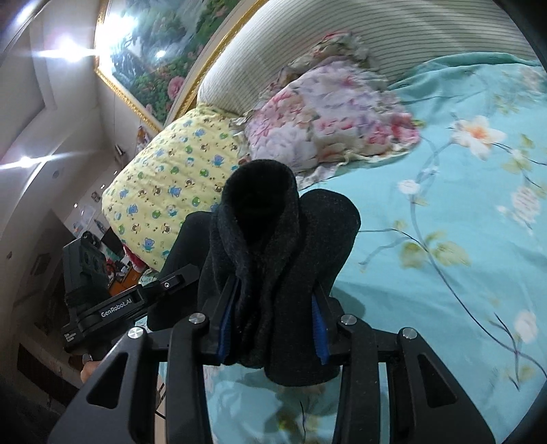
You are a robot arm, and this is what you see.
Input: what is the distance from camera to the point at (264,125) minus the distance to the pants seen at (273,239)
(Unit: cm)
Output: 37.3
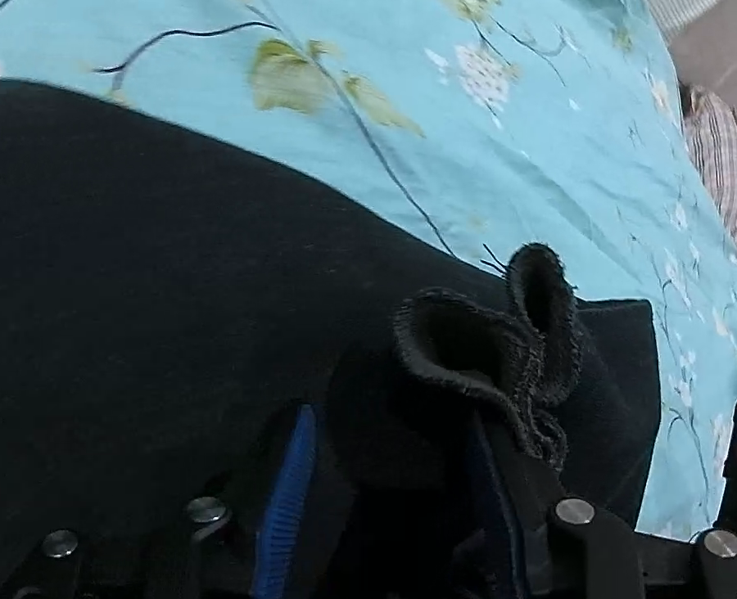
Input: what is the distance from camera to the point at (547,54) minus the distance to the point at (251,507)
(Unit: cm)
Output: 28.1
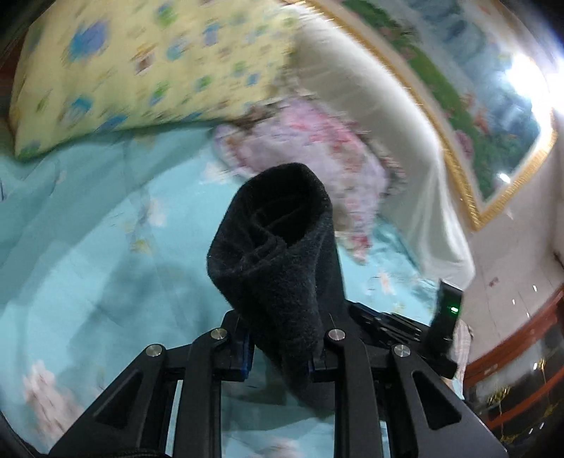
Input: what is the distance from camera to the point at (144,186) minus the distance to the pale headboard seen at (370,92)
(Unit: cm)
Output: -20.7
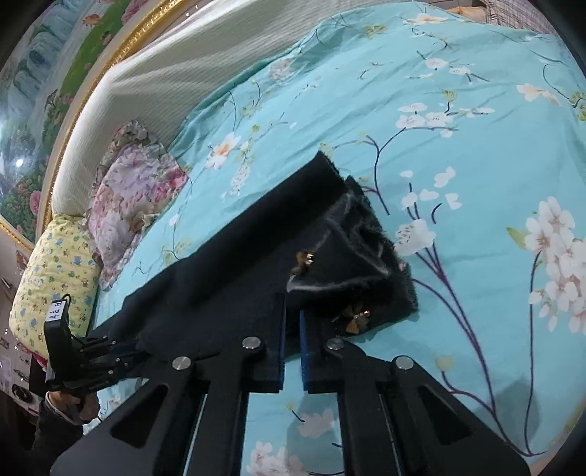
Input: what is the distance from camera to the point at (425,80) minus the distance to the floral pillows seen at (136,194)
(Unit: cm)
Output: -28.8
